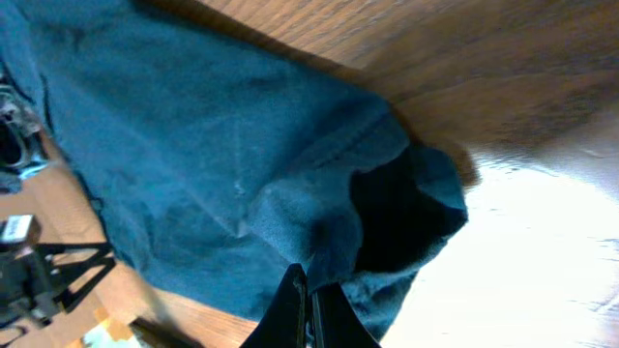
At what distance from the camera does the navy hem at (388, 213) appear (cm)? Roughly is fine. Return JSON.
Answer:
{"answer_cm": 12}
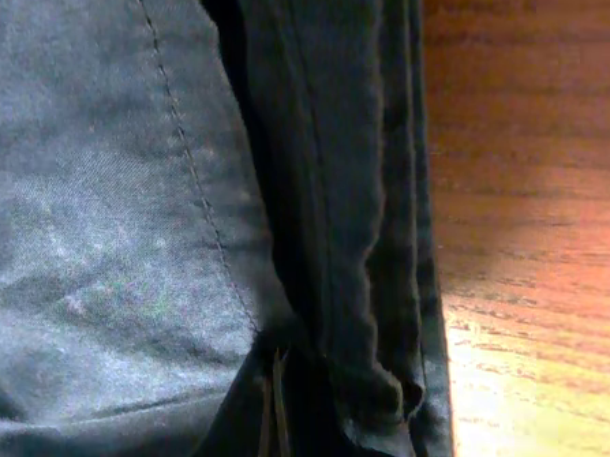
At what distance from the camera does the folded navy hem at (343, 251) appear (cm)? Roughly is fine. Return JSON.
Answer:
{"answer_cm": 8}
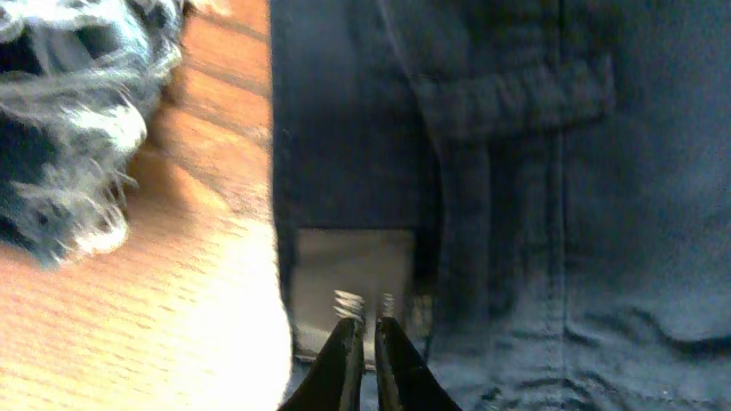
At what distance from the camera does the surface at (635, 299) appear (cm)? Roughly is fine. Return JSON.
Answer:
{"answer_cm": 10}
